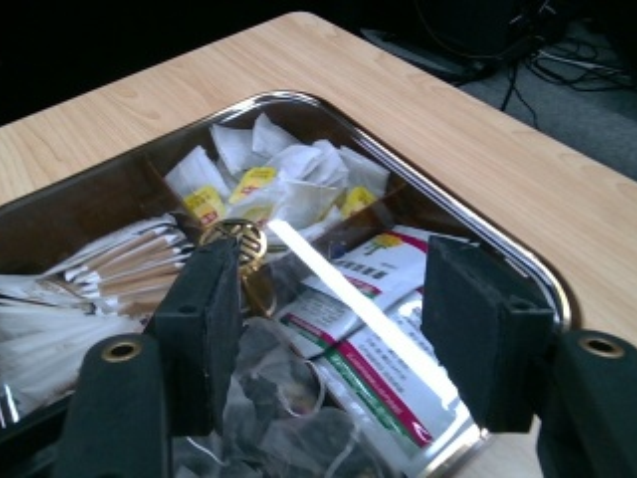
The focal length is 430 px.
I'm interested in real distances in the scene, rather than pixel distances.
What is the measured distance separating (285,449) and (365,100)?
33.6 centimetres

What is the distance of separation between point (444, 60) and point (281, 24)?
51.83 inches

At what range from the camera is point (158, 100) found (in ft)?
1.385

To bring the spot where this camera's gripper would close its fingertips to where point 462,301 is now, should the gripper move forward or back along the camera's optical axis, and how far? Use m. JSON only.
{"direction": "back", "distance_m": 0.028}

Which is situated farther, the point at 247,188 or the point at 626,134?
the point at 626,134

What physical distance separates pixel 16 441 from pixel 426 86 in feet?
1.458

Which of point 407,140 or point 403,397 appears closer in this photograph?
point 403,397

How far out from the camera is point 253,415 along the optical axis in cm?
17.9

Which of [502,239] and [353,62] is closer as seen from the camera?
[502,239]

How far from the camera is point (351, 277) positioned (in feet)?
0.789

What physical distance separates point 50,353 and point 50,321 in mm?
18

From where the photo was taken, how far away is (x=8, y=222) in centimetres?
24.8

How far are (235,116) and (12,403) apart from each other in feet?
0.719

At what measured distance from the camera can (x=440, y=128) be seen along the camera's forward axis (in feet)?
1.290

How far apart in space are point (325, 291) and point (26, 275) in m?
0.195

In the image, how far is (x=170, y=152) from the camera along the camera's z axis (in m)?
0.292

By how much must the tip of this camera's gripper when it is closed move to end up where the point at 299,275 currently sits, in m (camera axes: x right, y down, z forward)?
(-0.014, 0.014, 0.130)

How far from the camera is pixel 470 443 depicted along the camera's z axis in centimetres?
17.0

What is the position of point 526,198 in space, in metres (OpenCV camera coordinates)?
(0.159, -0.031, 0.339)

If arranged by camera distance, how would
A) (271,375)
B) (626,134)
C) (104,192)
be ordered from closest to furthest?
(271,375)
(104,192)
(626,134)

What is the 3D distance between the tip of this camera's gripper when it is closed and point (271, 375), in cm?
9.8

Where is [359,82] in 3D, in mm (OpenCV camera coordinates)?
(41, -159, 442)

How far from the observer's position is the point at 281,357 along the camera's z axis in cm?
19.6

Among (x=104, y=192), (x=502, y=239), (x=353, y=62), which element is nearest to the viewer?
(x=502, y=239)

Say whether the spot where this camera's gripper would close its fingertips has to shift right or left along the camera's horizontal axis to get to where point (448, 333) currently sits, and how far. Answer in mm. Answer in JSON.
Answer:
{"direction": "right", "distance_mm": 24}

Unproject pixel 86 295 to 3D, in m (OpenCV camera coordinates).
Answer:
(-0.126, 0.031, 0.228)

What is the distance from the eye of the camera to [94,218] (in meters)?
0.285
